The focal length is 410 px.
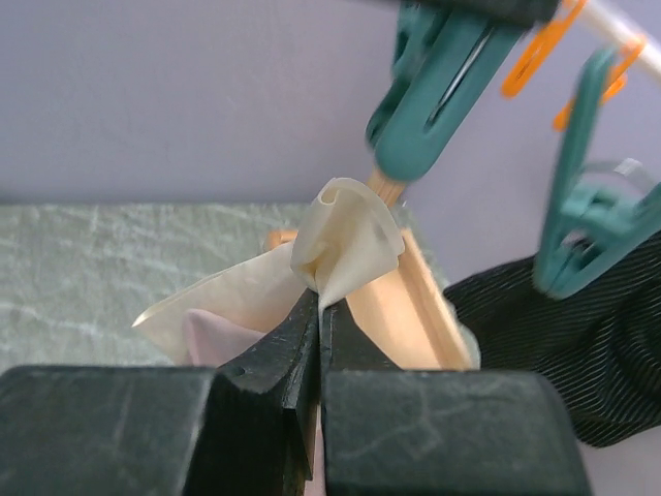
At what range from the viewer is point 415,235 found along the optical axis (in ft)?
2.46

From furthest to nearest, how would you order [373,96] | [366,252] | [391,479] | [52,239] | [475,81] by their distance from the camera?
[373,96] > [52,239] > [366,252] > [475,81] > [391,479]

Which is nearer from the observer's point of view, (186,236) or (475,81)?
(475,81)

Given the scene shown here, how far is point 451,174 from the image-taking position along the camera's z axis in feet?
2.27

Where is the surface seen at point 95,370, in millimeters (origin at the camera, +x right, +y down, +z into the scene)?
(-21, 11, 34)

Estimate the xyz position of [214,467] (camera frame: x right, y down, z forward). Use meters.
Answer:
(-0.011, 0.020, 0.036)

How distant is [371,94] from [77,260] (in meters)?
0.44

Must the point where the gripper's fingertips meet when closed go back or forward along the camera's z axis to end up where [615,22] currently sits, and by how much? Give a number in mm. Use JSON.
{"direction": "forward", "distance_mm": 134}

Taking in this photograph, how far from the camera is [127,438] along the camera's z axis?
0.099 ft

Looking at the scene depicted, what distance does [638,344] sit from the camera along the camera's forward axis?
1.190ft

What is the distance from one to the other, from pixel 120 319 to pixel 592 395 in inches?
20.12

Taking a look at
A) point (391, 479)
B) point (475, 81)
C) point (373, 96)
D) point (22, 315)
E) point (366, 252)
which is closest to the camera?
point (391, 479)

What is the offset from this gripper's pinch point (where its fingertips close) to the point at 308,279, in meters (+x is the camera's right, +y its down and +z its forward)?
(-0.005, -0.007, -0.015)

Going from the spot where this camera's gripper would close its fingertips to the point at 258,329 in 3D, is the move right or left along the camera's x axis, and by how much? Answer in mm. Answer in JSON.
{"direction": "left", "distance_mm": 31}

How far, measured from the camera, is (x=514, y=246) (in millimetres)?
591

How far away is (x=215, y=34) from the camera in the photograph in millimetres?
441

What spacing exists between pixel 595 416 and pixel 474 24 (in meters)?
0.44

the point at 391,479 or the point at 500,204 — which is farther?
the point at 500,204

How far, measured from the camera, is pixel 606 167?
18.56 inches

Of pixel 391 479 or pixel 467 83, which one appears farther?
pixel 467 83

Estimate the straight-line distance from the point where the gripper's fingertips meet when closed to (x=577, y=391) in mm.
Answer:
370

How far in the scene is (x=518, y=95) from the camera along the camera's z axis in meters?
0.57

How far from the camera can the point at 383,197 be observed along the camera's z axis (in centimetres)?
51.9

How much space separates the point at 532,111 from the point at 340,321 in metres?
0.56

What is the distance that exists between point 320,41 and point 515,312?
0.39 metres

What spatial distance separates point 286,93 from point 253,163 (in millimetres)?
123

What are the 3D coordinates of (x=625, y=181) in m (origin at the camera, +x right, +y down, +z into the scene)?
(0.327, -0.073, 0.456)
